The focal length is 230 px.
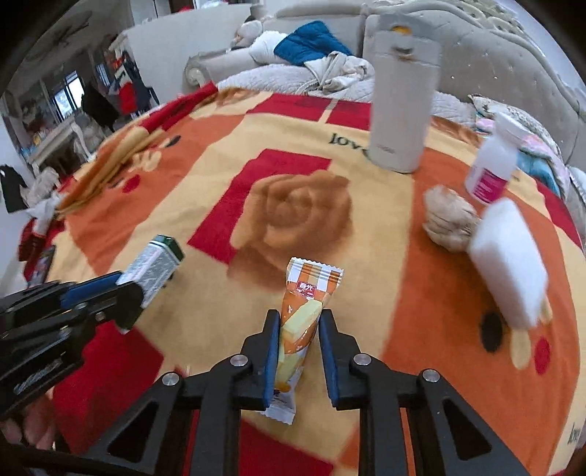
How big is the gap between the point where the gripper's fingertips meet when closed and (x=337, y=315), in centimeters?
2.8

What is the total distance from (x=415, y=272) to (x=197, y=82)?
65.48 inches

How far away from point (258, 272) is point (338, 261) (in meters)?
0.059

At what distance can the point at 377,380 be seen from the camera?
0.211 feet

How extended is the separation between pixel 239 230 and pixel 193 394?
142mm

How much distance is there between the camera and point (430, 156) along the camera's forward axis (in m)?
0.225

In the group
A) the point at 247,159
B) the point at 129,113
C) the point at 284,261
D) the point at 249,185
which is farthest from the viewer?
the point at 129,113

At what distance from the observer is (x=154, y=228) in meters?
0.200

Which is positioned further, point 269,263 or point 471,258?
point 269,263

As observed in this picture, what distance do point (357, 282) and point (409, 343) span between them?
0.181 feet

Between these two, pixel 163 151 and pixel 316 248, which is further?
pixel 163 151

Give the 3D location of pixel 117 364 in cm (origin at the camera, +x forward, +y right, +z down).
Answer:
(12.8, -14.5, 8.5)

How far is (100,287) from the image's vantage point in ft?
0.379

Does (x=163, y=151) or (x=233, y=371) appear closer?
(x=233, y=371)

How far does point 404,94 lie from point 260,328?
226 millimetres

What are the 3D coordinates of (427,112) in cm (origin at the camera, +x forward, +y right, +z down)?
(15.3, 12.7, -14.0)

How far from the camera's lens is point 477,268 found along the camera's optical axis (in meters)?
0.114

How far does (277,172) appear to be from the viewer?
221mm

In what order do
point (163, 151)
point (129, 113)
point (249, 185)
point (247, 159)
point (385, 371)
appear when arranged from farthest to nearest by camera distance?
point (129, 113) > point (163, 151) > point (247, 159) > point (249, 185) > point (385, 371)

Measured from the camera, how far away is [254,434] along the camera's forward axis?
0.103 m

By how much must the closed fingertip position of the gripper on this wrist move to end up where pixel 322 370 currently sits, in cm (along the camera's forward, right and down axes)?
(-0.7, 1.5, 2.9)

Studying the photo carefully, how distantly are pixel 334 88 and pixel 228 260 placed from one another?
1033mm

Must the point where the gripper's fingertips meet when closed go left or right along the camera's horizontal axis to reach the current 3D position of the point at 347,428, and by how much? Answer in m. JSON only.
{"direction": "right", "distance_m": 0.029}

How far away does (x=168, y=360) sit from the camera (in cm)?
13.1

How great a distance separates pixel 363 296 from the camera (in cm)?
14.5

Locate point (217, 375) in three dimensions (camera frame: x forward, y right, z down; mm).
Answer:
(69, -27, 40)

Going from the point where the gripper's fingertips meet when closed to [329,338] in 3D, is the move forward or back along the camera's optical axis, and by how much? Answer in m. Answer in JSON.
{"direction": "back", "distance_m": 0.036}
